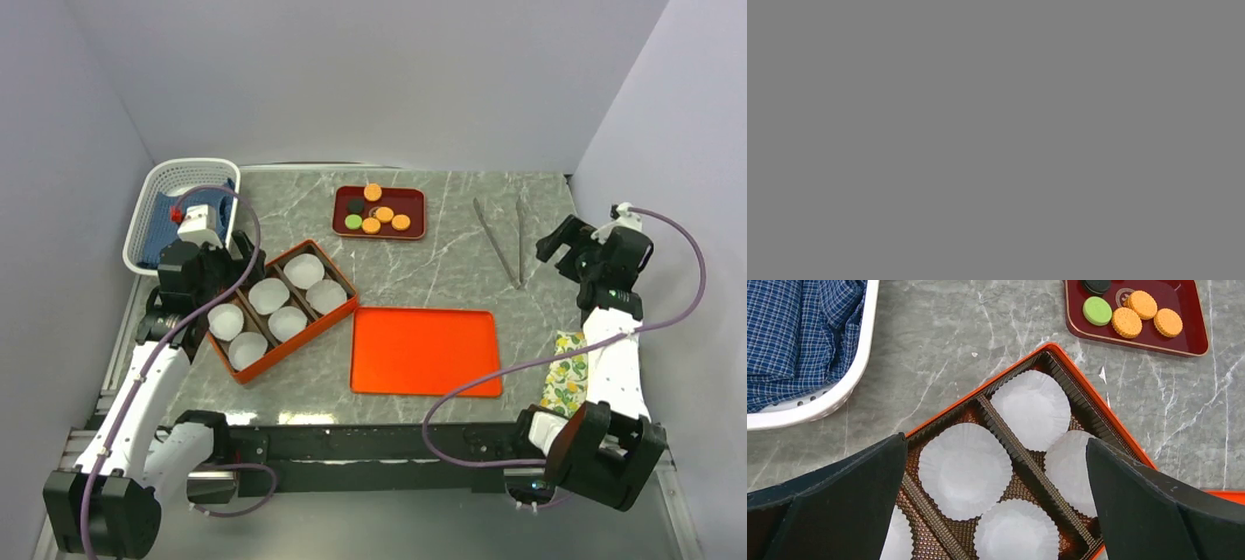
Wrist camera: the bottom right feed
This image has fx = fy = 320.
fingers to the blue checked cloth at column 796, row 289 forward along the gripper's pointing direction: 20.6cm
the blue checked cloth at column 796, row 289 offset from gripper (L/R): left 20.7cm
